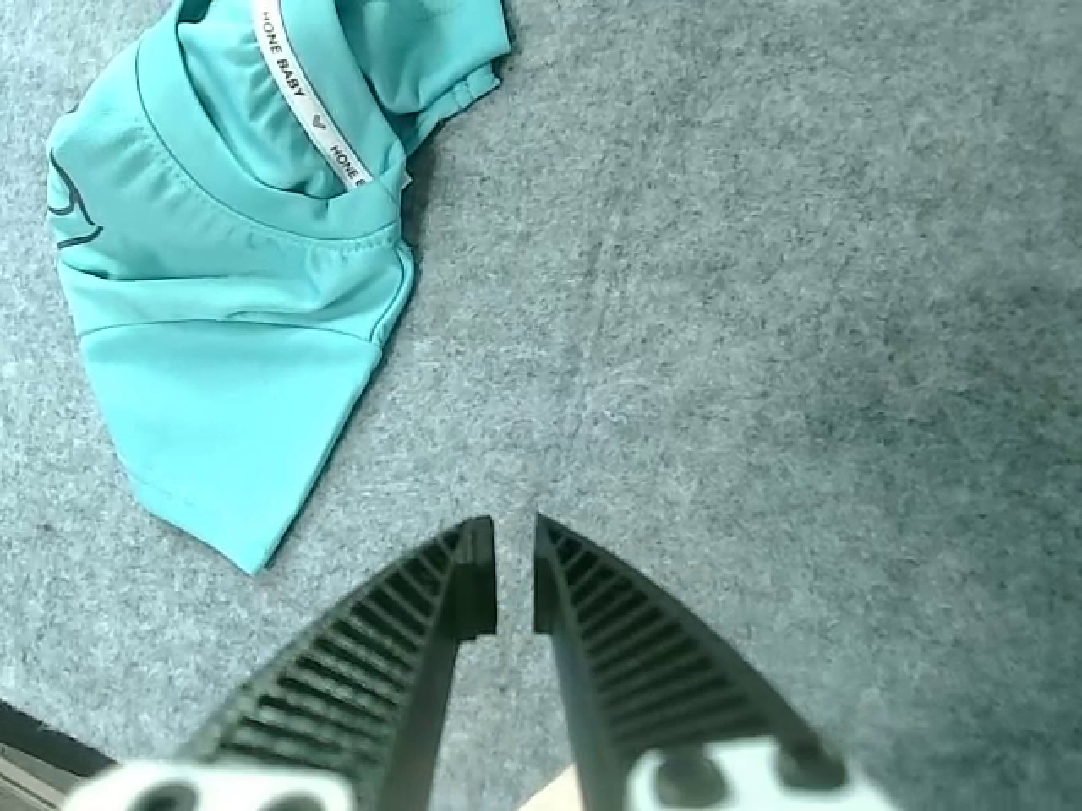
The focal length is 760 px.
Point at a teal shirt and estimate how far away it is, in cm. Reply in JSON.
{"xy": [239, 338], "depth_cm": 30.8}
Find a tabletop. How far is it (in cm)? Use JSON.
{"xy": [812, 338], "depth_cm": 24.9}
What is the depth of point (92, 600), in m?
0.33
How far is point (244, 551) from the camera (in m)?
0.30
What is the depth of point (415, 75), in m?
0.29
